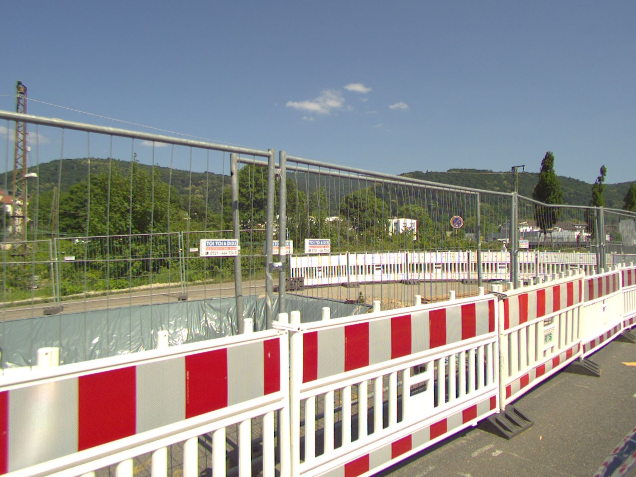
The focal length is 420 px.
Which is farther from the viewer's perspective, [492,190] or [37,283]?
[37,283]

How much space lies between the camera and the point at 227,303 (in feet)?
39.8

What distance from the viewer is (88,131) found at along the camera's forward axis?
1.87 m

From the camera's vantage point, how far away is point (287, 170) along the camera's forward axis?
2.65m

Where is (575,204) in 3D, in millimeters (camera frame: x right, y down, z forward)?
(3754, -480, 6368)

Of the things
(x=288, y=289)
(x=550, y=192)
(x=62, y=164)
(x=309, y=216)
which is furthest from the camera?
(x=550, y=192)

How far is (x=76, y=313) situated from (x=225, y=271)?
699 cm

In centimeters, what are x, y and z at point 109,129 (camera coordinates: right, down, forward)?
(-97, -49, 192)

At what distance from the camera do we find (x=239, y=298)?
12.5m

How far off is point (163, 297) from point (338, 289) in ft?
18.3

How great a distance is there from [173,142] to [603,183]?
33.0 metres

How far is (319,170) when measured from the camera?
314 cm

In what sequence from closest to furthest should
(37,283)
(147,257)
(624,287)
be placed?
(147,257), (624,287), (37,283)

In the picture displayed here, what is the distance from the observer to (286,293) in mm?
12919

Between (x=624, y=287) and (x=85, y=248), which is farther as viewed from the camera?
(x=85, y=248)

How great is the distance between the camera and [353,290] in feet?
43.2

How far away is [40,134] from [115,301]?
12.6 m

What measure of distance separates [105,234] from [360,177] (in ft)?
53.3

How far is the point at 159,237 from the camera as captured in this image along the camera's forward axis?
17.2 metres

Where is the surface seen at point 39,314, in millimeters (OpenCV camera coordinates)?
(-7619, 2003, 11270)

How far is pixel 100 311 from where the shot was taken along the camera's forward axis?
11096mm

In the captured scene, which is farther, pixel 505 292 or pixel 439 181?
pixel 505 292

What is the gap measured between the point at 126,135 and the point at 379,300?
862cm
